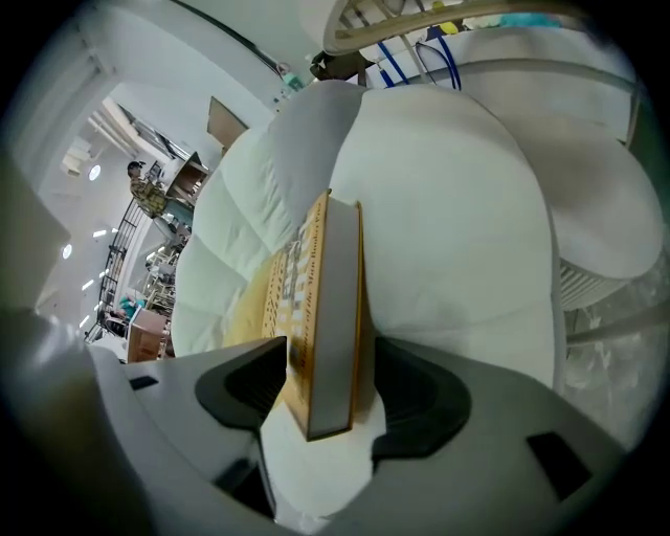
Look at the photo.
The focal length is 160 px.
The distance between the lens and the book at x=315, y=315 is eighty-one millimetres.
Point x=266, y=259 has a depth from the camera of four hundred twenty-four millimetres.
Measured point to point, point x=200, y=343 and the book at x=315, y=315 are five hundred thirty-two millimetres apart.
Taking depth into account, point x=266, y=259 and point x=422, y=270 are four hundred twenty-one millimetres apart.
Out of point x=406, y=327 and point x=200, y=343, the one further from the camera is point x=200, y=343.
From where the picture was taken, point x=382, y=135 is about one hundred three millimetres away.
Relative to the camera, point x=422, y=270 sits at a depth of seventy-five millimetres.
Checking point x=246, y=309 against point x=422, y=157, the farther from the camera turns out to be point x=246, y=309.
